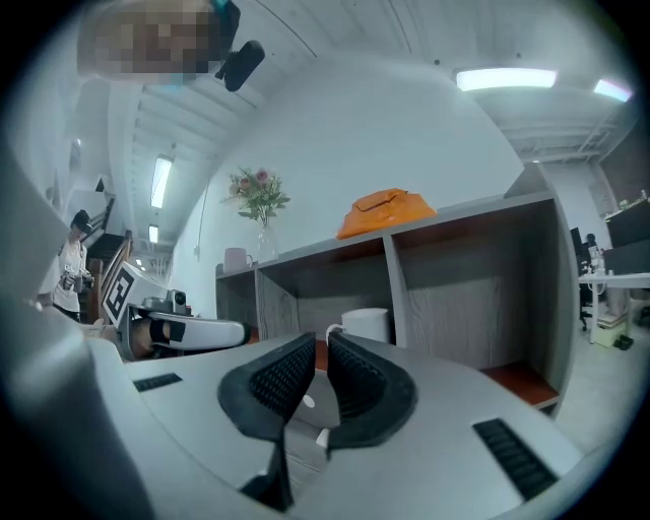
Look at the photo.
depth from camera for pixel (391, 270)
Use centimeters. 19.1 centimeters
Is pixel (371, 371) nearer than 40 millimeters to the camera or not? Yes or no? No
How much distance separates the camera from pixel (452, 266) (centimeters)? 24.6 centimeters
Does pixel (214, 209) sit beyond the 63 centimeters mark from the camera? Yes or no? Yes
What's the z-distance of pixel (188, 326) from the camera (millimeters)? 113 millimeters
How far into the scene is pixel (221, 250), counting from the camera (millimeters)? 888 millimeters
